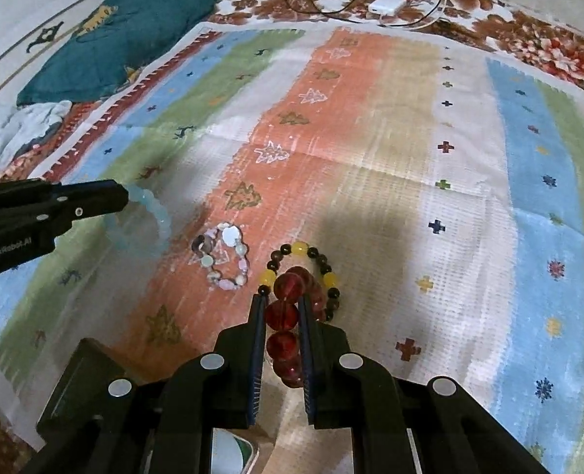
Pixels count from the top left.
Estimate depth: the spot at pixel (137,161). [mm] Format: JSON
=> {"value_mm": 364}
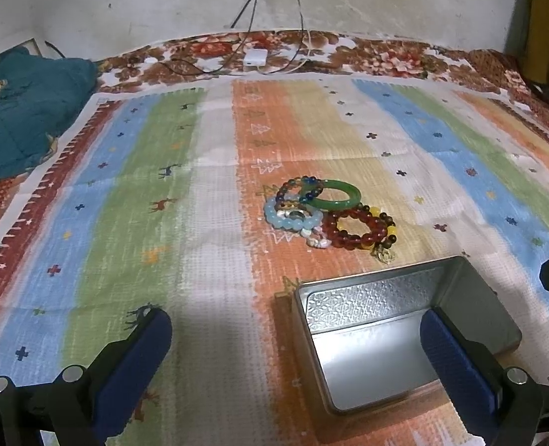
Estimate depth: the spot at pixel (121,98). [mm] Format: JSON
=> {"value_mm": 695}
